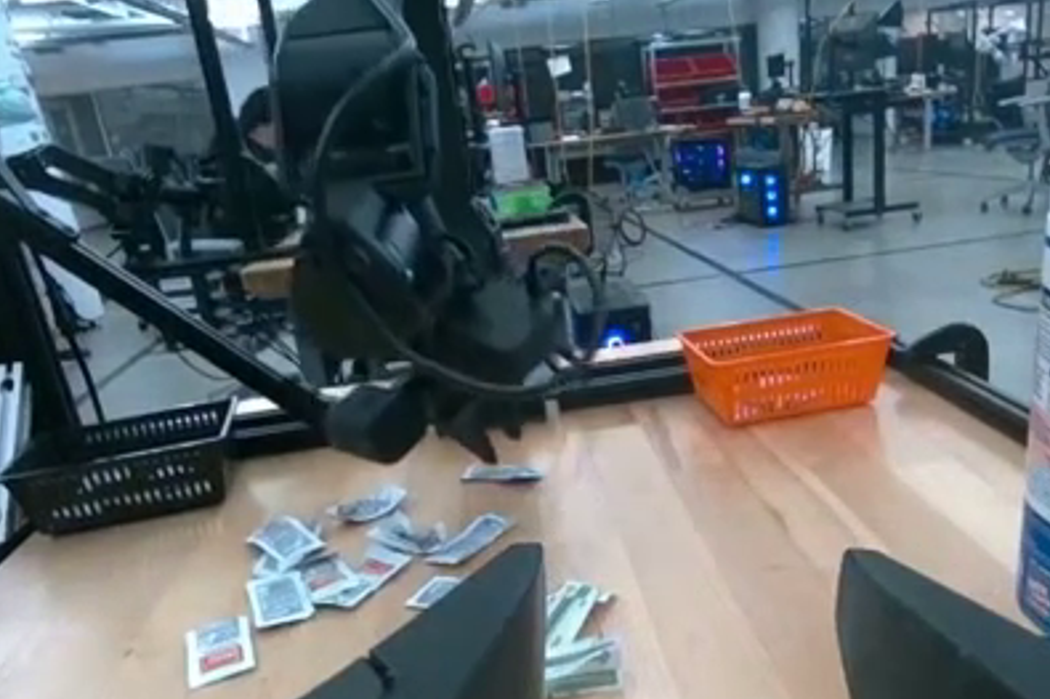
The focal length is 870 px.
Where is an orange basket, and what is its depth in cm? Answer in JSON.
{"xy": [788, 365], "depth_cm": 67.9}
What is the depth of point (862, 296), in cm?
330.0
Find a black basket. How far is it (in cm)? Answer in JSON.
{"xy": [139, 471], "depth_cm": 62.8}
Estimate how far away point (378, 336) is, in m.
0.439
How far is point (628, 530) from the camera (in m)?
0.541
